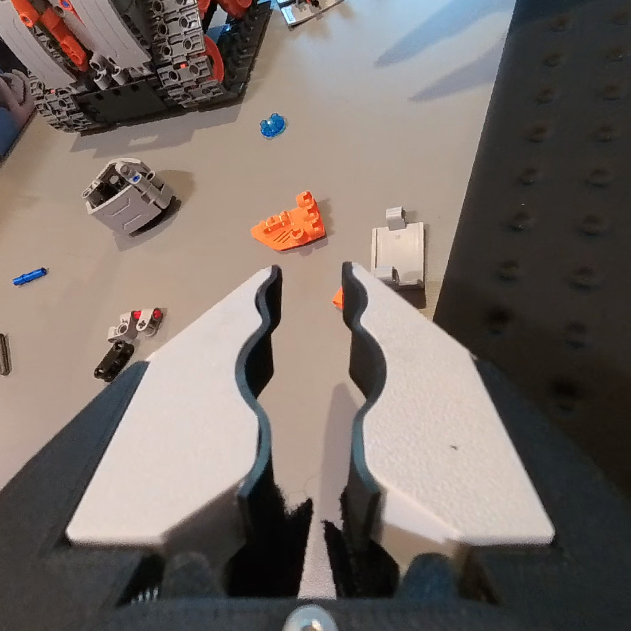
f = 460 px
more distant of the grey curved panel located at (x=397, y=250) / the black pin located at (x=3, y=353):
The black pin
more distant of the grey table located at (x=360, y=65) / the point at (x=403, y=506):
The grey table located at (x=360, y=65)
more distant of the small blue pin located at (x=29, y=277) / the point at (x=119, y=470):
The small blue pin located at (x=29, y=277)
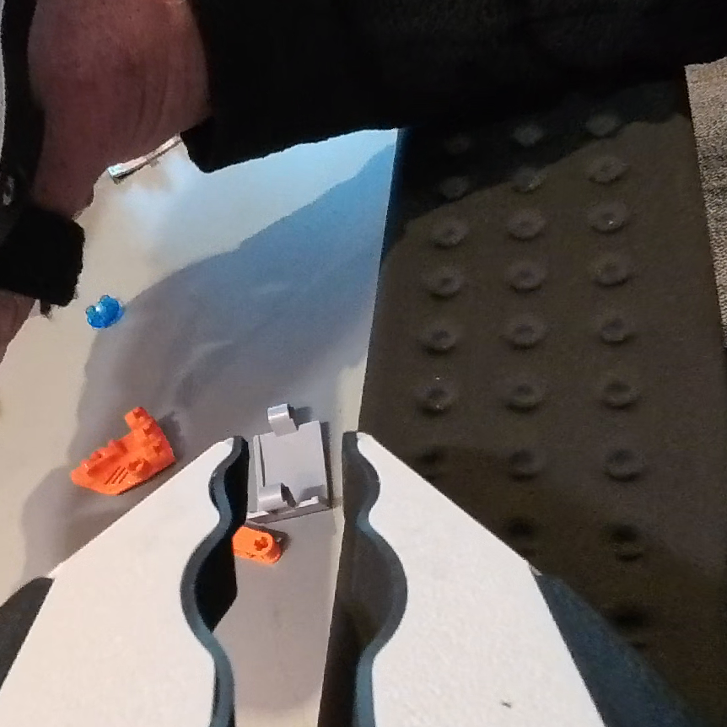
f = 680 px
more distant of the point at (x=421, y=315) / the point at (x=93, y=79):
The point at (x=421, y=315)
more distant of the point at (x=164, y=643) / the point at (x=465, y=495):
The point at (x=465, y=495)
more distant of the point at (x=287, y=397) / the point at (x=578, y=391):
The point at (x=287, y=397)
